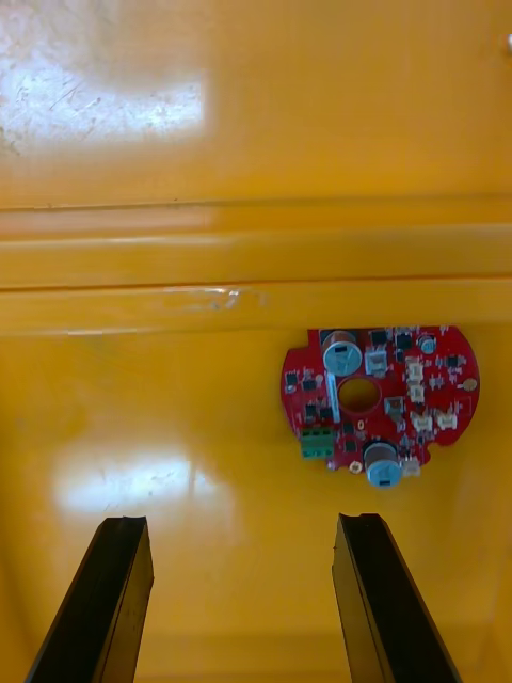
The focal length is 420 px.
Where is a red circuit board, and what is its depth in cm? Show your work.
Location: (450, 378)
Opposite edges: (282, 400), (478, 394)
Apparent size = sqrt((478 - 282)**2 + (400 - 394)**2) = 196 px
Real size ~ 9.1 cm
Distance from the camera = focal length * real size / apparent size = 420 * 9.1 / 196 = 19.5 cm
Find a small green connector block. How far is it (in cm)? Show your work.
Location: (315, 442)
Opposite edges: (301, 443), (334, 441)
Apparent size = sqrt((334 - 301)**2 + (443 - 441)**2) = 33 px
Real size ~ 1.6 cm
Distance from the camera = focal length * real size / apparent size = 420 * 1.6 / 33 = 20.4 cm
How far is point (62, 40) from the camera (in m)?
0.16
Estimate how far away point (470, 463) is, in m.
0.22
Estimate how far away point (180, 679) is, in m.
0.28
